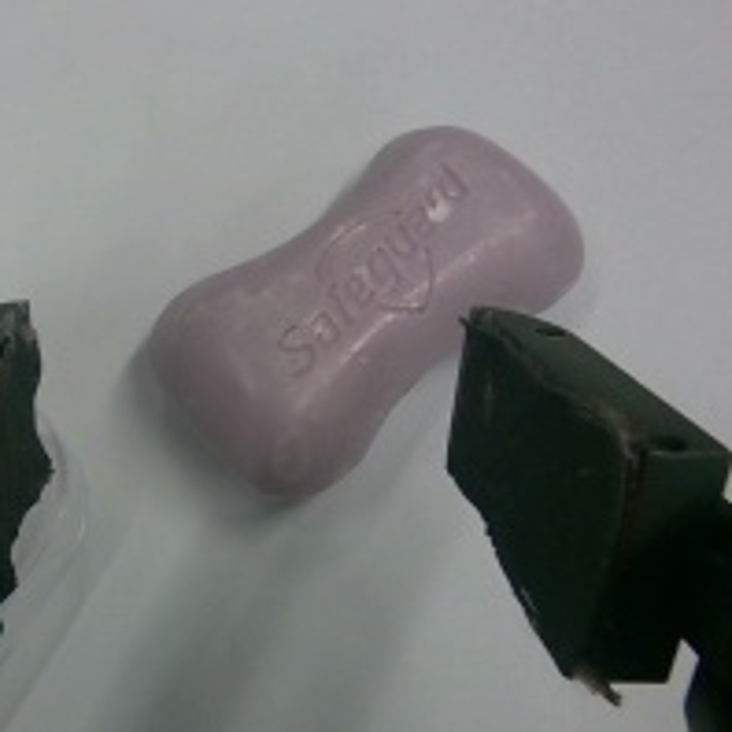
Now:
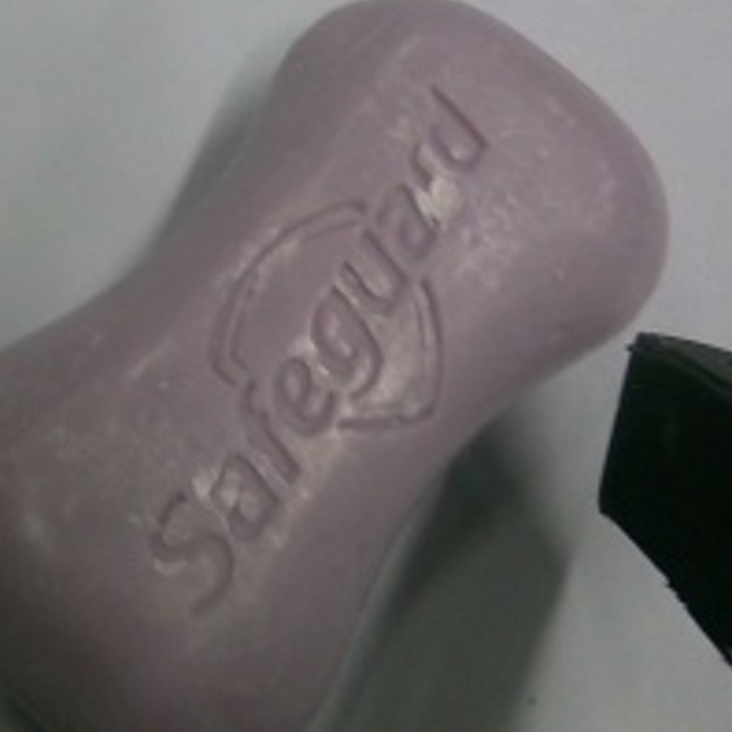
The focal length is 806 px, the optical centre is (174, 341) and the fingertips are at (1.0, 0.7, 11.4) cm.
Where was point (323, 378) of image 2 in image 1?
[369, 285]
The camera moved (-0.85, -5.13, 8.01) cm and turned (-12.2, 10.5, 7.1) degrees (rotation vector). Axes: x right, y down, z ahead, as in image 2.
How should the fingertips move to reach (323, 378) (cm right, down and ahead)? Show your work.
Same point in image 1: (369, 285)
Lens distortion: small
Without the rotation = (369, 285) rotated by (12.2, -10.5, -7.1) degrees = (203, 96)
Parallax in y = 96 - 378 = -282 px
Pixels from centre = 96 - 341 = -245 px
Depth = (focal length * move down - pixels from centre * move ahead) / parallax = (806 * (-5.13) - (-245) * 8.01) / (-282) = (-4134.78 - (-1962.45)) / (-282) = -2172.33 / (-282) = 7.7 cm
Right of the camera = (x - centre x) * depth / focal length = (323 - 174) * 7.7 / 806 = 1.4 cm
Down from the camera = (y - centre y) * depth / focal length = (378 - 341) * 7.7 / 806 = 0.4 cm
From the fingertips = (right, down, depth) - fingertips = (1.4, 0.4, 7.7) - (1.0, 0.7, 11.4) = (0.4, -0.3, -3.7) cm
Between the fingers? maybe
